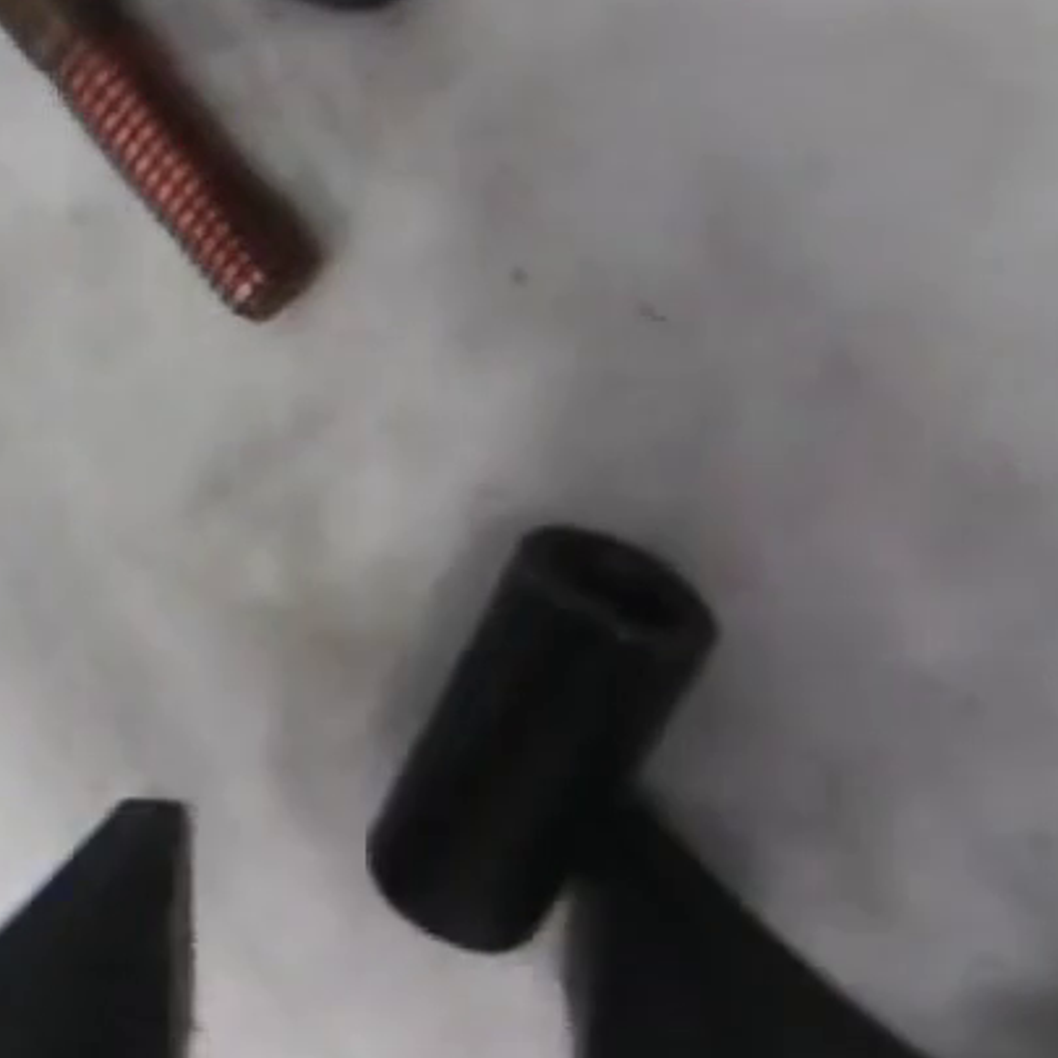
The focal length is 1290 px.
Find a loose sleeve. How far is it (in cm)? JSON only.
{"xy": [547, 730], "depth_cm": 9.8}
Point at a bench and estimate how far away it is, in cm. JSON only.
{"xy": [837, 374], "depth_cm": 9.7}
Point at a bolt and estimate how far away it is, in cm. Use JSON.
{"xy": [171, 178], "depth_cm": 10.9}
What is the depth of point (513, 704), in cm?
9.8
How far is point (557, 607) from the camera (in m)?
0.095
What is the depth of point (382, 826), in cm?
11.1
